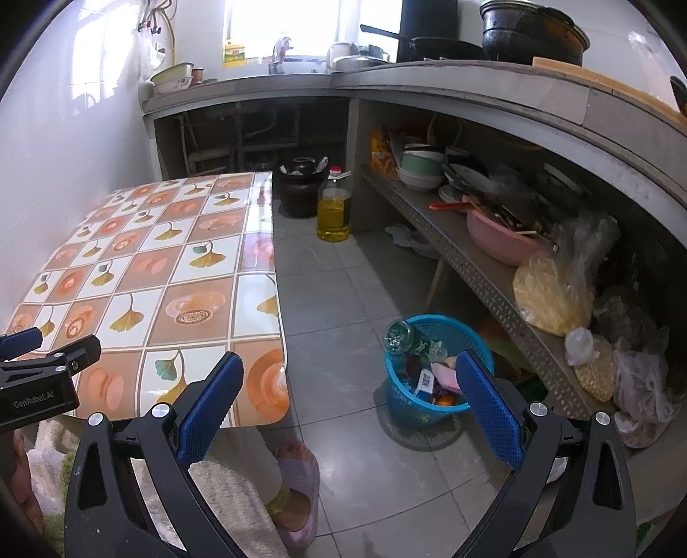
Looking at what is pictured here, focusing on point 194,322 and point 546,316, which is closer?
point 194,322

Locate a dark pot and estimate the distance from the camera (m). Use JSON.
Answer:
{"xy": [300, 186], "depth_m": 1.221}

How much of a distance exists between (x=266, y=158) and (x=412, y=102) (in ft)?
3.584

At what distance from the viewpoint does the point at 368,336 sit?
2.661 feet

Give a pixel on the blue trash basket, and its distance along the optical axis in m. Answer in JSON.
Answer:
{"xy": [411, 412], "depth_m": 0.515}

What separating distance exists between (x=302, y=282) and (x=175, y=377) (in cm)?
81.5

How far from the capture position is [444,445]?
54.5 cm

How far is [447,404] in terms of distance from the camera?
19.17 inches

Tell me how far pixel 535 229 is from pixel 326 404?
2.101ft

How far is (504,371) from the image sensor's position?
644mm

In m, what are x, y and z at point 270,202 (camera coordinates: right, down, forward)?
(-0.143, -0.142, 0.437)

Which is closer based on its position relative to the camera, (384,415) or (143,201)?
(143,201)

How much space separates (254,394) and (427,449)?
0.558 m

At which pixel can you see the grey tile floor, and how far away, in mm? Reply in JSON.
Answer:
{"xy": [343, 300], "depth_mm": 925}

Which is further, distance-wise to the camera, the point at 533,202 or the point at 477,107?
the point at 533,202

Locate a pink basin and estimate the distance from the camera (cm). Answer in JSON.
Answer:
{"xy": [498, 236], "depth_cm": 48.0}

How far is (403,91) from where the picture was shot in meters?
0.537

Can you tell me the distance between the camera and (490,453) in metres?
0.512

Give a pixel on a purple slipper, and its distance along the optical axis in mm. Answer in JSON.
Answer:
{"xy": [296, 485], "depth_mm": 411}

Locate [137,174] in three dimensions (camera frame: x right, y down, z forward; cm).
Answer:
(-94.6, -48.4, 80.2)

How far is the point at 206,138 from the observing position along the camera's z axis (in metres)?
1.272

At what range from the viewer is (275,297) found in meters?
0.256

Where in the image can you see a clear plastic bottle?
(403, 337)
